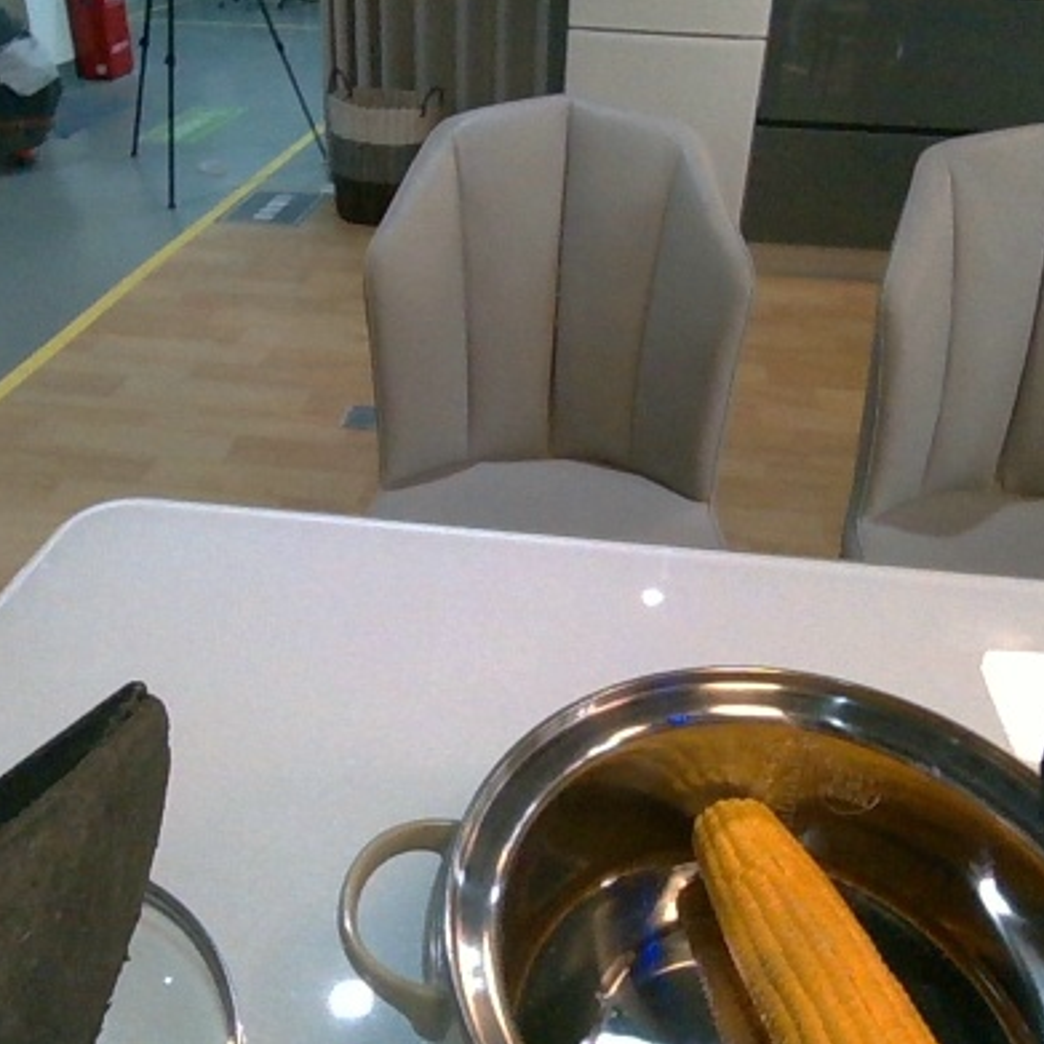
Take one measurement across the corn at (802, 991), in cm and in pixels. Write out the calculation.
True size ≈ 4.8 cm
Edges: (761, 1018), (874, 947)
Size in pixels = sqrt((874 - 761)^2 + (1018 - 947)^2) = 133 px
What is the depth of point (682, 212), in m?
1.30
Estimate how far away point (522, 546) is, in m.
0.79
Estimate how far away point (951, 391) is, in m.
1.35
